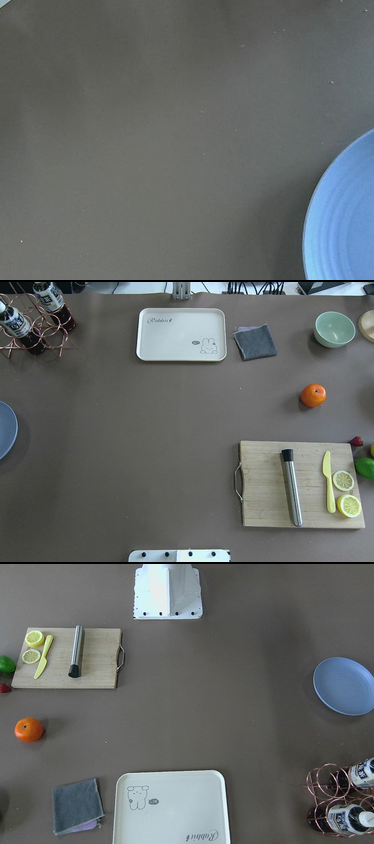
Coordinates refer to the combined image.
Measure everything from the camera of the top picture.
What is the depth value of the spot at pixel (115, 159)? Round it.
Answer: 37 cm, roughly.
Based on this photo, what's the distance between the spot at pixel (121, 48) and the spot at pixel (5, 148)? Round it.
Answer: ~14 cm
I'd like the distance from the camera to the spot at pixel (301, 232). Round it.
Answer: Around 35 cm.
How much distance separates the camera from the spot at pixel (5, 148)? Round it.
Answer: Its depth is about 37 cm.
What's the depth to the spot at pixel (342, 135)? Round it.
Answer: Maybe 37 cm.
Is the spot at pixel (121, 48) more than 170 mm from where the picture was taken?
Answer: yep
